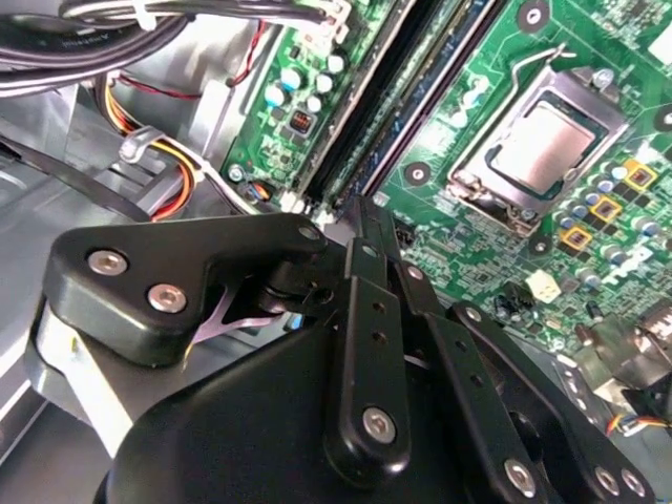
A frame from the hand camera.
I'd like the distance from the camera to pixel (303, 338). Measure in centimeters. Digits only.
8.6

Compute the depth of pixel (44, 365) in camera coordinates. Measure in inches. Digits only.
3.2

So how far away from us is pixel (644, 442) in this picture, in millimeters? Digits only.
208

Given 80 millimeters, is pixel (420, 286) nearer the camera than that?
No.

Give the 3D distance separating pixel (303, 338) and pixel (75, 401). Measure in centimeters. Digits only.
4.8

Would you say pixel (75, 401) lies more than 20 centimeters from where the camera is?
No.

